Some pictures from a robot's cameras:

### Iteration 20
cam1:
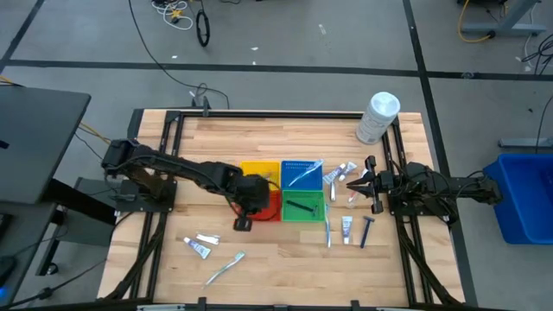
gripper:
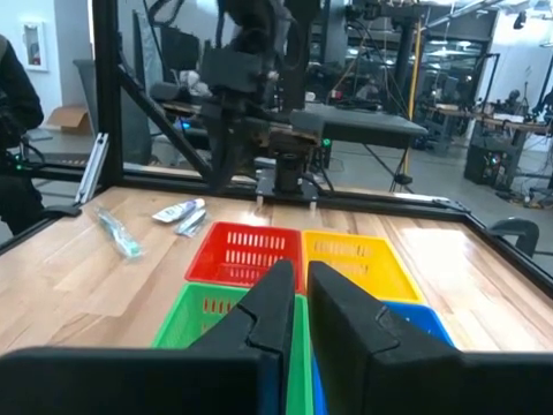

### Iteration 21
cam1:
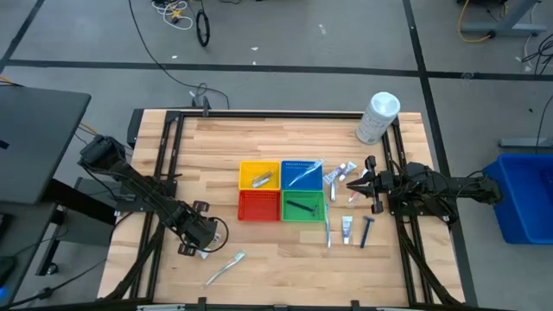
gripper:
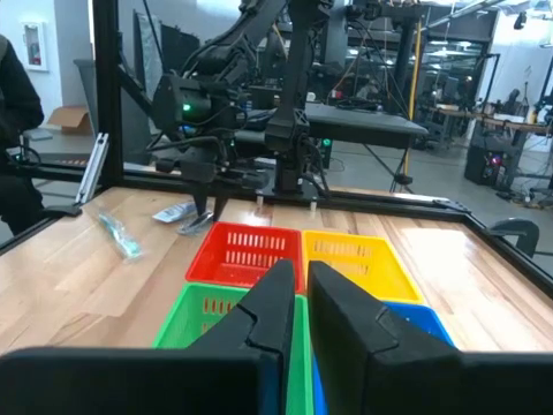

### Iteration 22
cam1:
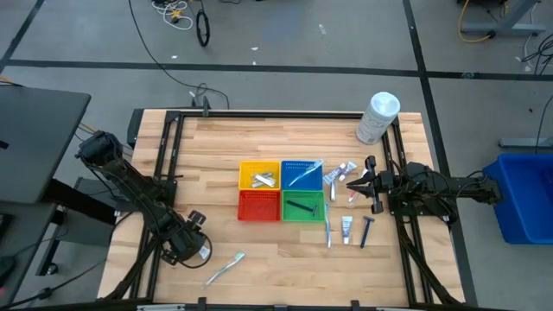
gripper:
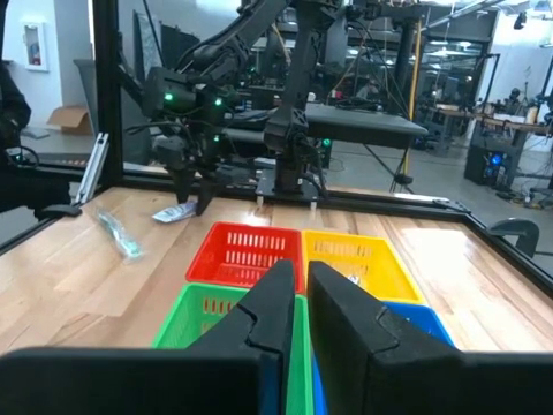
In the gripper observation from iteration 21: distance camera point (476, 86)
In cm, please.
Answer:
443.2
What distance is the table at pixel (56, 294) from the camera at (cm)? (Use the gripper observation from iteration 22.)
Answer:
39.6
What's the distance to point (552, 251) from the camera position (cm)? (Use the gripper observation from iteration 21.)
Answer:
298.2
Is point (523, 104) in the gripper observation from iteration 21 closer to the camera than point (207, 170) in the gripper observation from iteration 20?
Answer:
No
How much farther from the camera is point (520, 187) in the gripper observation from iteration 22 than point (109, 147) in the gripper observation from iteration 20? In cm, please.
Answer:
314.6
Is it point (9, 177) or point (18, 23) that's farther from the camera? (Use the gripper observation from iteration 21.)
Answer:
point (18, 23)
